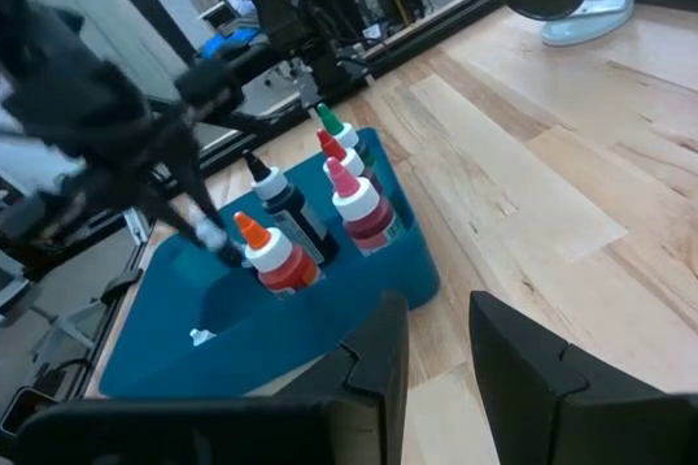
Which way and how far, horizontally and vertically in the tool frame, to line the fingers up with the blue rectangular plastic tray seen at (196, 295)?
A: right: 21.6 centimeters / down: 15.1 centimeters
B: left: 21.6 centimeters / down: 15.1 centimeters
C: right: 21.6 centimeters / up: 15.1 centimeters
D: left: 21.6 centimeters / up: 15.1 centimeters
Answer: B
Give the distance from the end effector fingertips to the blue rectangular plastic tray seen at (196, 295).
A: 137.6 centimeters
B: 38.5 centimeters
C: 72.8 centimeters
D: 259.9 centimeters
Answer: B
